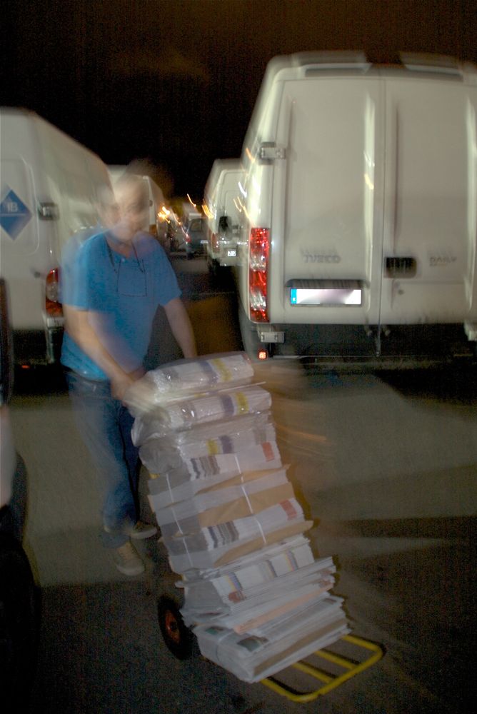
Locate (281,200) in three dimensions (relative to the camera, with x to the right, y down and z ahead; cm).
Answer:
(37, -133, 642)

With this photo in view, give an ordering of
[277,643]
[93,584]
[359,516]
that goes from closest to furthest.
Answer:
[277,643] < [93,584] < [359,516]

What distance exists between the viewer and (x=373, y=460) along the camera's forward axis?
5.72 metres

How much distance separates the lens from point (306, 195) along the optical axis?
6.44 meters

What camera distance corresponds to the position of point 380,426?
21.6 feet

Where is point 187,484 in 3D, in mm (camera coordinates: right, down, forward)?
(-201, 502, 2971)

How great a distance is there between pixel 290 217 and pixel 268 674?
443 cm

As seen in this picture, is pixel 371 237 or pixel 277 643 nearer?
pixel 277 643

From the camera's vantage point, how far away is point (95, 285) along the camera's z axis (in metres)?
3.63

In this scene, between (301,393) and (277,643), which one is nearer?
(277,643)

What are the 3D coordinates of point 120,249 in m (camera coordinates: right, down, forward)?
(-0.58, -0.53, 3.73)

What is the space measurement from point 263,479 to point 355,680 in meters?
0.87

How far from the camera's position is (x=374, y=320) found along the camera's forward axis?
664 centimetres

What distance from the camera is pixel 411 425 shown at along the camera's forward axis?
21.5 ft

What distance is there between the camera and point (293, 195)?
6438mm

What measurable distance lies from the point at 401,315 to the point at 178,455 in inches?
161

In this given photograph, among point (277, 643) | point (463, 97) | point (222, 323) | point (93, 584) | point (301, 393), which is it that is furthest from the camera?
point (222, 323)

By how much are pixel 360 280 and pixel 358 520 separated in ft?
8.41

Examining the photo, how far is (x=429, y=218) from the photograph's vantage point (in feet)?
21.5

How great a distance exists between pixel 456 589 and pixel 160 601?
4.83 feet

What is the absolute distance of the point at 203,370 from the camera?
311 cm

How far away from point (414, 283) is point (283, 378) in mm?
1908

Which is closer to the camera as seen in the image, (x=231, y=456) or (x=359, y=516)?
(x=231, y=456)
